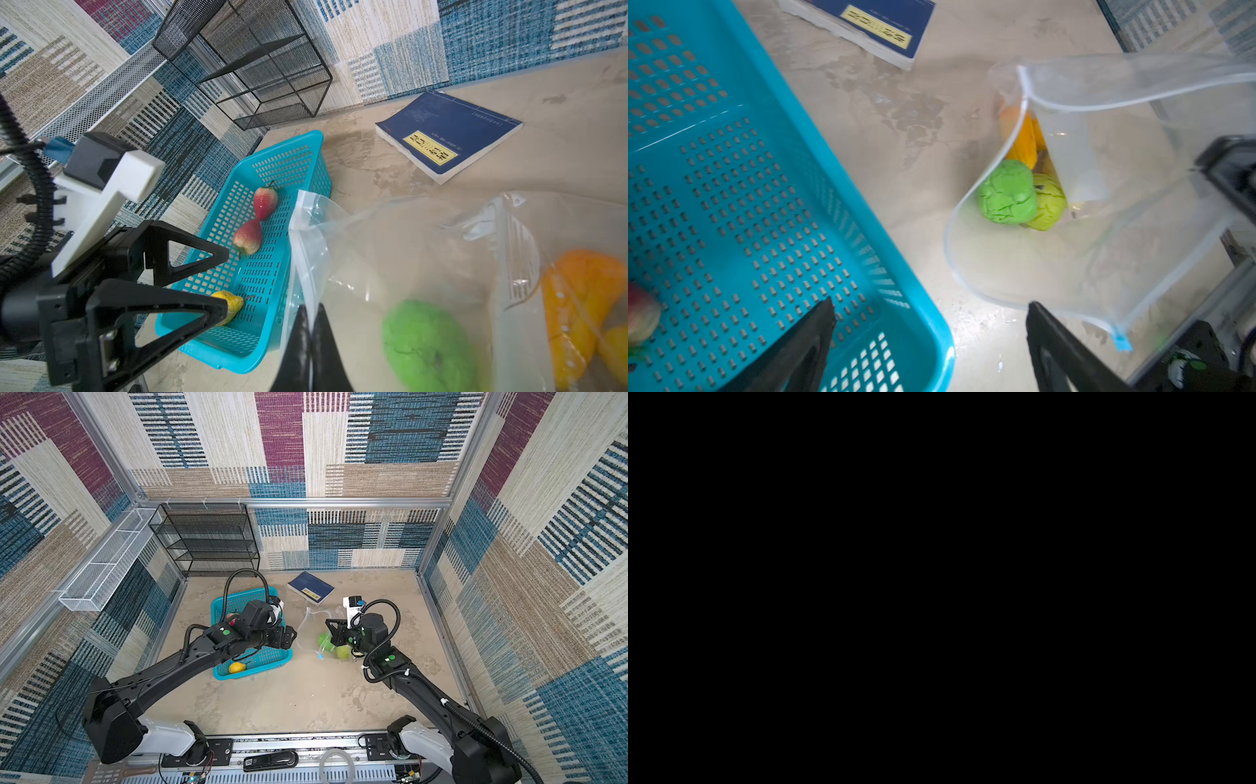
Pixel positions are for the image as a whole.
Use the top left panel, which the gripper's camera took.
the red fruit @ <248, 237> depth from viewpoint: 46cm
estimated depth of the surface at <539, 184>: 26cm
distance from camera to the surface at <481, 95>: 37cm
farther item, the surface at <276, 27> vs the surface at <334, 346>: the surface at <276, 27>
